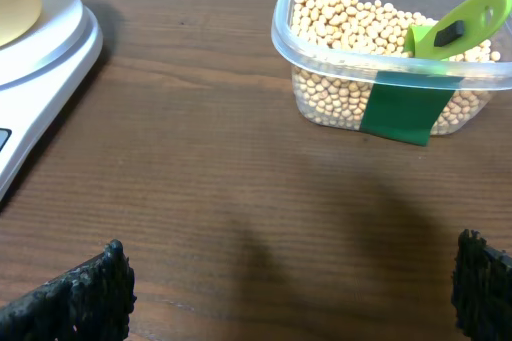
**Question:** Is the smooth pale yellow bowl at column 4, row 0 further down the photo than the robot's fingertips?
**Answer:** no

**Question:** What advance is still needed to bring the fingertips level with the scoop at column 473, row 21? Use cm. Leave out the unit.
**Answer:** 8.7

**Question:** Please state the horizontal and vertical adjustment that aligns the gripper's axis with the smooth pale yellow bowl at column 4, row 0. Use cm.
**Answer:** left 18.2; up 7.8

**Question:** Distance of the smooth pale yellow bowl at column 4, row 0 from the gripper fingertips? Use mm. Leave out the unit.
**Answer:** 253

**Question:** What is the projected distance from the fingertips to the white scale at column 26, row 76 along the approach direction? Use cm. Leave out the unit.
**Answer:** 15.6

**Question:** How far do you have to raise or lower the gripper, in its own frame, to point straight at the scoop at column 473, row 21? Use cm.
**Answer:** up 6.7

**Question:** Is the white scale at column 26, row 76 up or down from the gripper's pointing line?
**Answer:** up

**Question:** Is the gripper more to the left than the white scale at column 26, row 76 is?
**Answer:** no

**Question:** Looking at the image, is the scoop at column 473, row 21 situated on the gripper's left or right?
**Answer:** right

